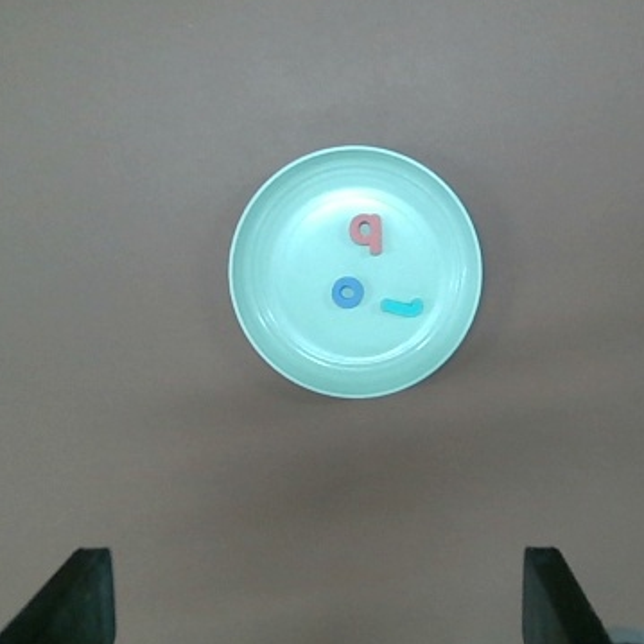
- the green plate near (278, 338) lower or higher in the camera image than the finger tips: higher
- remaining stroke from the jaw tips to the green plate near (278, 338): 0.398 m
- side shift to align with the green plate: left 0.059 m
